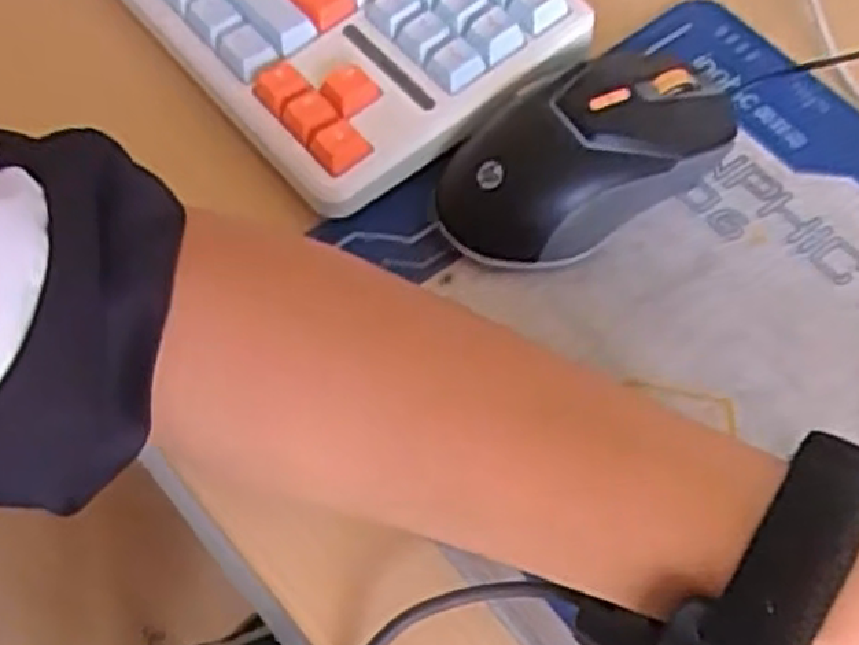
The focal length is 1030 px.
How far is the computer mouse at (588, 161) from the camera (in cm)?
38.9
